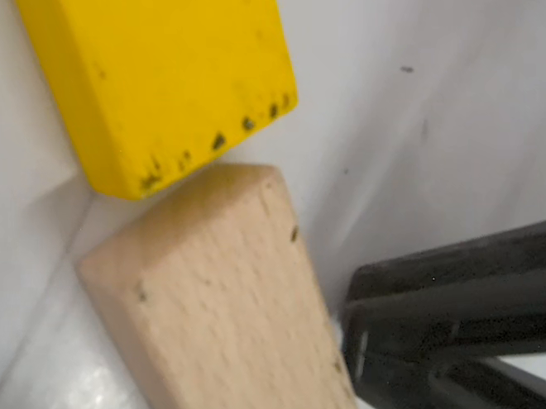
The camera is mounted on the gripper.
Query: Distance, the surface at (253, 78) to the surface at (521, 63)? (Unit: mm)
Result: 94 millimetres
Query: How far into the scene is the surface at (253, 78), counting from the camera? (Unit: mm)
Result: 74 millimetres
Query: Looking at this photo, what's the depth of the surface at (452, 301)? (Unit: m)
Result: 0.090 metres
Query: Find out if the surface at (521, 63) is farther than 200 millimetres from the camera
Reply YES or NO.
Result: NO
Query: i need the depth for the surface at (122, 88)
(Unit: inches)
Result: 2.4 inches
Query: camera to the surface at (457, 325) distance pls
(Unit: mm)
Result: 93 millimetres
